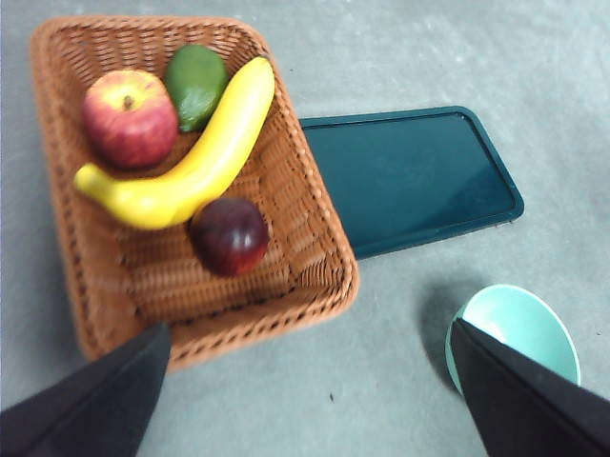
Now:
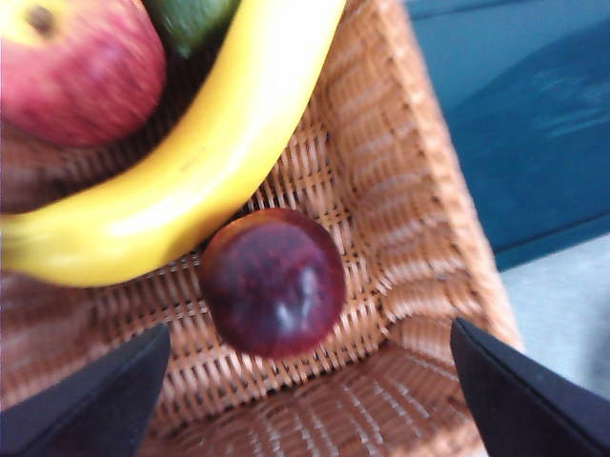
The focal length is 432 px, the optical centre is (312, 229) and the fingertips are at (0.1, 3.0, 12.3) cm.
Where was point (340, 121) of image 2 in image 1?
[267, 169]
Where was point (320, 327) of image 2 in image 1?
[255, 247]
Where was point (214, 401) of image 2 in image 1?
[192, 312]
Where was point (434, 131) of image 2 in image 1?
[311, 166]
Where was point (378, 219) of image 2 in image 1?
[287, 217]
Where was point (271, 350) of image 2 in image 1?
[226, 256]
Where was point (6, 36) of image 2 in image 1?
[111, 106]
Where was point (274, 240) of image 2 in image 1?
[232, 202]
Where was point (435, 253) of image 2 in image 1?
[315, 226]
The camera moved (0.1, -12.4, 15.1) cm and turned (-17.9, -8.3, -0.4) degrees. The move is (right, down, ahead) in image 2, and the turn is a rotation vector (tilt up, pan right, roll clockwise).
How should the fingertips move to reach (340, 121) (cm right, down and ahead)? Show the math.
Same point in image 1: (267, 169)
Lens distortion: small
Without the rotation = (267, 169) rotated by (17.9, 8.3, 0.4) degrees = (330, 20)
Disparity in y = 20 - 121 = -101 px
Pixels from centre = 20 - 229 = -209 px
Depth = (focal length · move down - pixels from centre · move ahead) / disparity = (432 · (-12.4) - (-209) · 15.1) / (-101) = (-5356.8 - (-3155.9)) / (-101) = -2200.9 / (-101) = 21.8 cm
Right of the camera = (x - centre x) · depth / focal length = (340 - 312) · 21.8 / 432 = 1.4 cm
Down from the camera = (y - centre y) · depth / focal length = (121 - 229) · 21.8 / 432 = -5.5 cm
From the fingertips = (right, down, depth) - fingertips = (1.4, -5.5, 21.8) - (0.1, 3.0, 12.3) = (1.3, -8.5, 9.5) cm
If I closed now, would that point be between the fingertips? no
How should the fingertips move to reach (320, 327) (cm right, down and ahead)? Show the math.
Same point in image 1: (255, 247)
Lens distortion: small
Without the rotation = (255, 247) rotated by (17.9, 8.3, 0.4) degrees = (318, 109)
Disparity in y = 109 - 327 = -218 px
Pixels from centre = 109 - 229 = -120 px
Depth = (focal length · move down - pixels from centre · move ahead) / disparity = (432 · (-12.4) - (-120) · 15.1) / (-218) = (-5356.8 - (-1812)) / (-218) = -3544.8 / (-218) = 16.3 cm
Right of the camera = (x - centre x) · depth / focal length = (320 - 312) · 16.3 / 432 = 0.3 cm
Down from the camera = (y - centre y) · depth / focal length = (327 - 229) · 16.3 / 432 = 3.7 cm
From the fingertips = (right, down, depth) - fingertips = (0.3, 3.7, 16.3) - (0.1, 3.0, 12.3) = (0.2, 0.7, 4.0) cm
If I closed now, would that point be between the fingertips? no
